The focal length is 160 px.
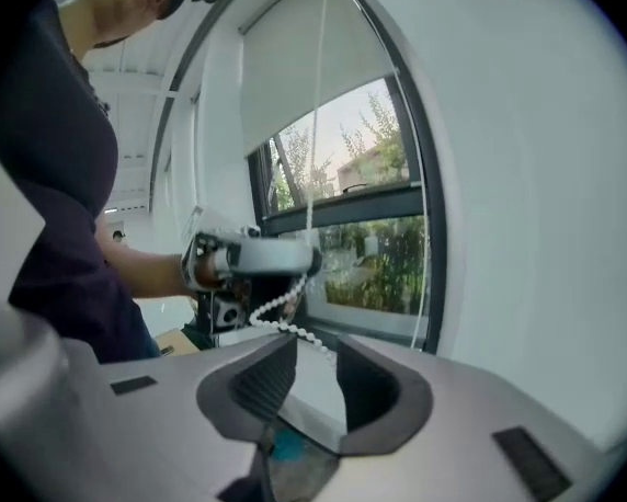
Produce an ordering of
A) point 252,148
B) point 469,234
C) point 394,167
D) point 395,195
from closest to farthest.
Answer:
point 469,234 < point 395,195 < point 394,167 < point 252,148

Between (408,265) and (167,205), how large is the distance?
3401 mm

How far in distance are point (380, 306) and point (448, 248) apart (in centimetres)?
52.0

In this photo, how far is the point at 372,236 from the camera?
0.722 m

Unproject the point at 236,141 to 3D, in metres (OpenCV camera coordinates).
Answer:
(-0.388, -0.546, 0.696)

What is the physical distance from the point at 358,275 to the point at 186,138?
74.39 inches

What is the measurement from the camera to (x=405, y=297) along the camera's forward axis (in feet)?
2.260

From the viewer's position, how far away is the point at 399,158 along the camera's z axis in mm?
575

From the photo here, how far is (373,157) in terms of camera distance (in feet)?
2.088

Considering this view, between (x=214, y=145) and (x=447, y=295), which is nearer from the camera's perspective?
(x=447, y=295)

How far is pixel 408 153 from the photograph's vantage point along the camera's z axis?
389mm

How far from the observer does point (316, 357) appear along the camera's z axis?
0.718m

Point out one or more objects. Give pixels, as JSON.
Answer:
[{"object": "blind", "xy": [303, 69]}, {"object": "window", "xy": [368, 257]}]

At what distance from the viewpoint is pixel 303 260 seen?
12.5 centimetres

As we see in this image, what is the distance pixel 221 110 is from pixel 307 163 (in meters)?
0.529

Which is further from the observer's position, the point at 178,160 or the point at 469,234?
the point at 178,160

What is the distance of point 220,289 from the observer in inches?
6.76

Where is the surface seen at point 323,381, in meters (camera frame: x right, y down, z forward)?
(0.042, 0.549, 0.581)
